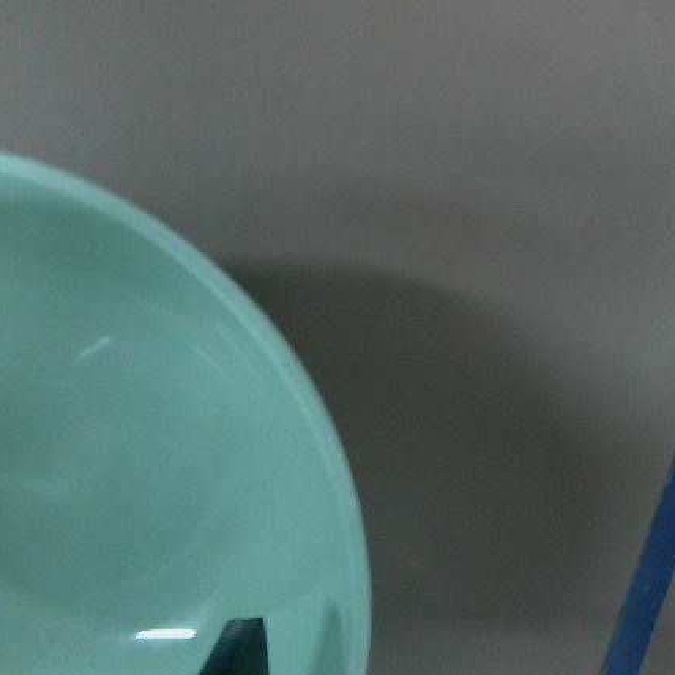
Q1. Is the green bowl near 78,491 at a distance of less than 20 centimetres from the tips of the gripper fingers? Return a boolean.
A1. true

